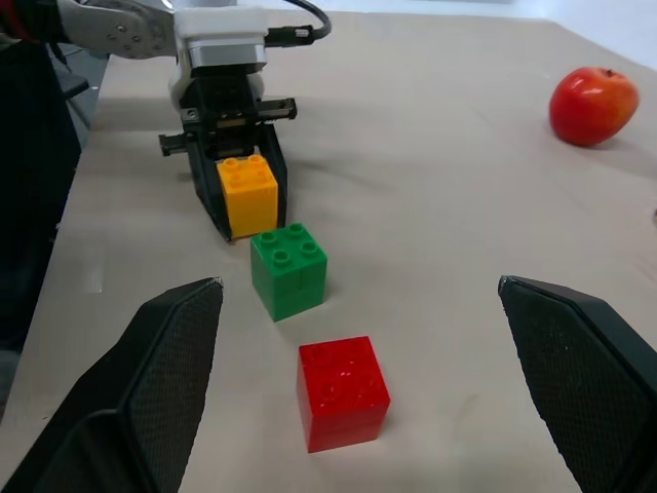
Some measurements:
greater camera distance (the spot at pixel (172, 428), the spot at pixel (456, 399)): The spot at pixel (456, 399).
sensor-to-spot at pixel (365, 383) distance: 15.2 centimeters.
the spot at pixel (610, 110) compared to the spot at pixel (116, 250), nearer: The spot at pixel (116, 250).
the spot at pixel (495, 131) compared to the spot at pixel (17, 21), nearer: The spot at pixel (17, 21).
